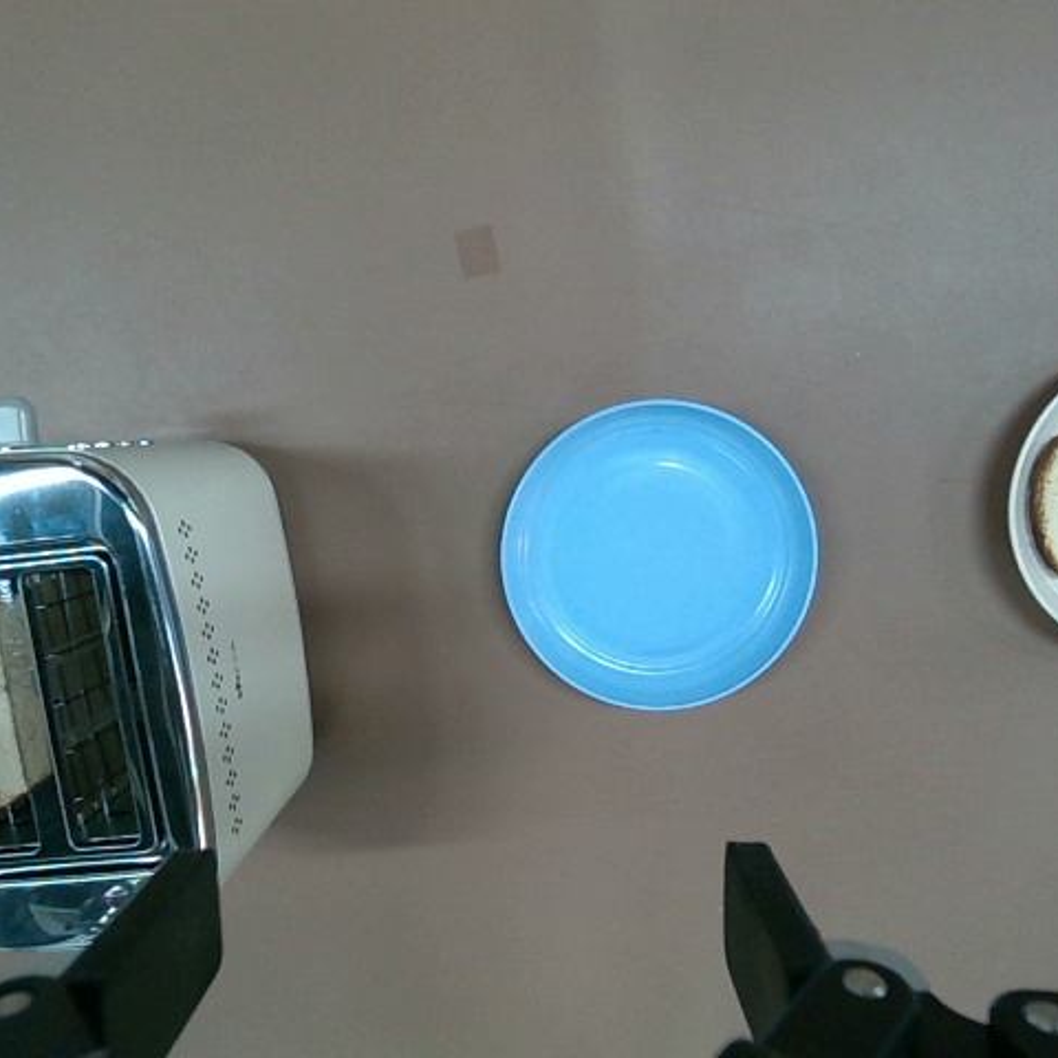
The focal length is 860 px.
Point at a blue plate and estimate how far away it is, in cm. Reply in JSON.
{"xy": [660, 545], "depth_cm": 55.4}
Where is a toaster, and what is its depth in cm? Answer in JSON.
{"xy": [139, 552], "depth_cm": 39.4}
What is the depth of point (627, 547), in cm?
55.5
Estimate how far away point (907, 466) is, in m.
0.55
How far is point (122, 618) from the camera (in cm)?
40.1
